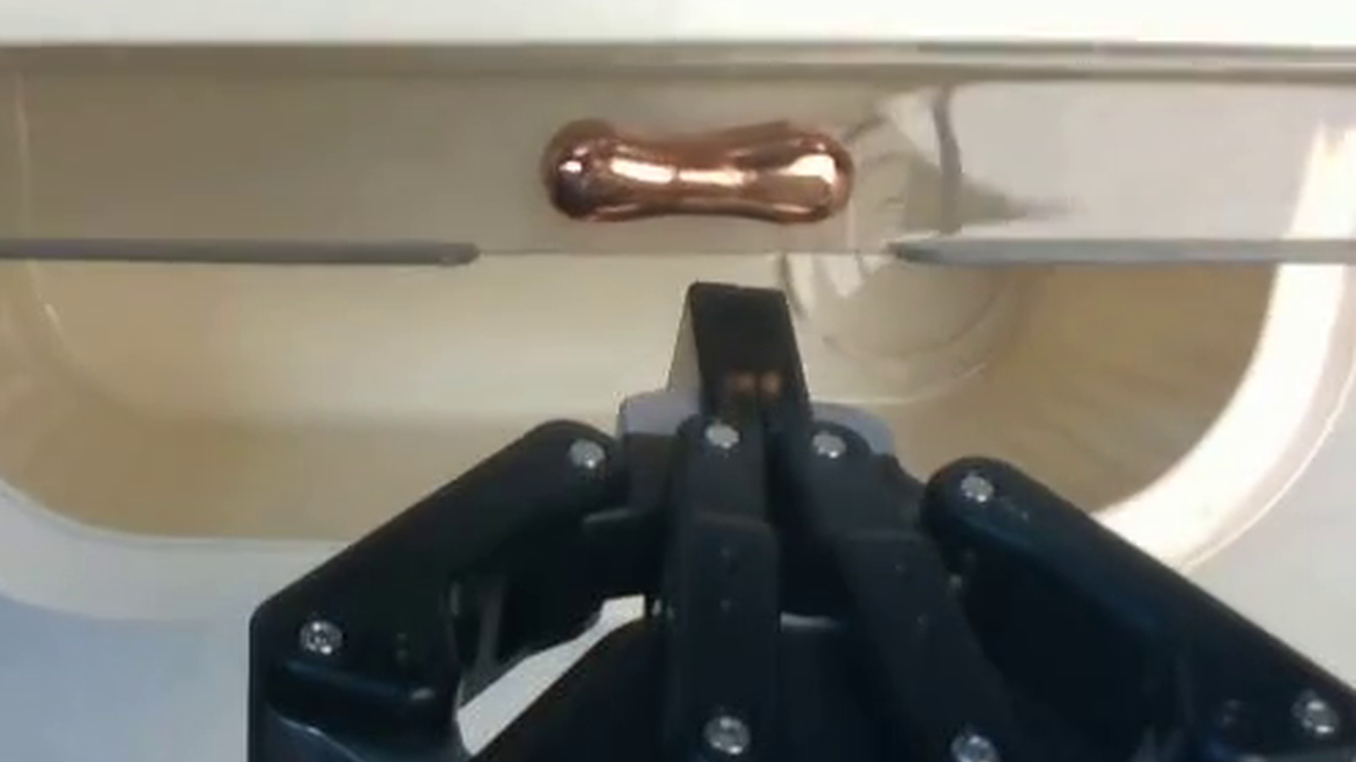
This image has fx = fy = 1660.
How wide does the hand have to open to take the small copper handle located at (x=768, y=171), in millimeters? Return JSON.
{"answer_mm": 11}
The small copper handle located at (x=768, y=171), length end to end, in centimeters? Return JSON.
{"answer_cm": 4.5}
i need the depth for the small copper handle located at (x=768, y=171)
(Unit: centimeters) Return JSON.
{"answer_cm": 24.2}
